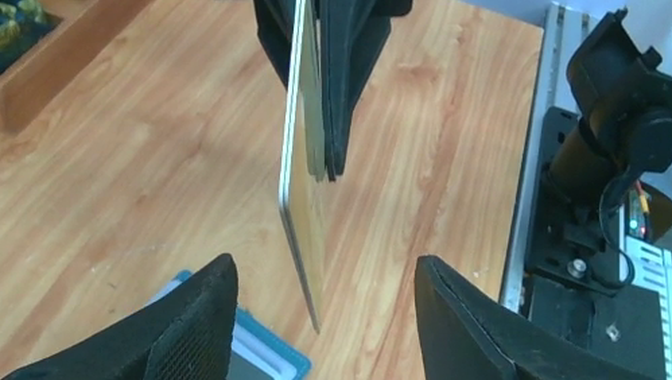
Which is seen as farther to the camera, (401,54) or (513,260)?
(401,54)

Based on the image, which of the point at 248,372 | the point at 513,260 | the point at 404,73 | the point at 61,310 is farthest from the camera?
the point at 404,73

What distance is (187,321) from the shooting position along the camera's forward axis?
9.8 centimetres

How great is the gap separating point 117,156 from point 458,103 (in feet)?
1.006

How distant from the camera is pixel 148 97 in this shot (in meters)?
0.476

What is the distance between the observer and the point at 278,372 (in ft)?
1.076

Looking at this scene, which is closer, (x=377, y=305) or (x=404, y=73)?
(x=377, y=305)

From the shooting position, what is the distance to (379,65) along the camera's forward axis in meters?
0.562

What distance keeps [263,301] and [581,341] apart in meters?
0.219

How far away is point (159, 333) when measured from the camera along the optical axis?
3.59 inches

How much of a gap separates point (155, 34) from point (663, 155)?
0.427 m

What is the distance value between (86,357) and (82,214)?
13.45 inches

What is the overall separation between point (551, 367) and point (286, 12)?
0.129 metres

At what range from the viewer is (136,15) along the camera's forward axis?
541 millimetres

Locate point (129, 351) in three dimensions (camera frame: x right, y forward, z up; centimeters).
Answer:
(-3.0, 8.4, -2.4)

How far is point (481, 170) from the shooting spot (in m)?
0.495

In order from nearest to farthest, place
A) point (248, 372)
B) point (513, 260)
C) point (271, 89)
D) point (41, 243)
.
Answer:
point (248, 372) → point (41, 243) → point (513, 260) → point (271, 89)

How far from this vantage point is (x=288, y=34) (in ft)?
0.591

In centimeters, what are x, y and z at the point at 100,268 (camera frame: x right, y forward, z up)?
(-15.1, 37.0, -5.1)

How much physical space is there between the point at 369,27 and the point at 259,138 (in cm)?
26.7

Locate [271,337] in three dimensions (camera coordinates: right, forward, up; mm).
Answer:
(-39, 350, -89)

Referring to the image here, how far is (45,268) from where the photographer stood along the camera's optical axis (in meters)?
0.363

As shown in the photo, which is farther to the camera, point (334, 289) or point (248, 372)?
point (334, 289)
